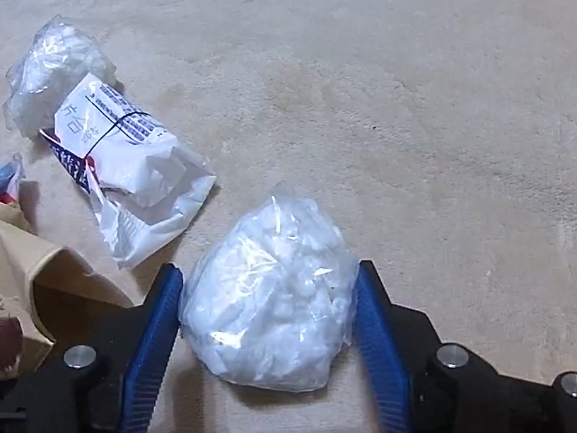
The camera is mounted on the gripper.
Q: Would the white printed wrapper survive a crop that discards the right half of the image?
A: Yes
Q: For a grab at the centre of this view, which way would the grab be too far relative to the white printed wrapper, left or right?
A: Right
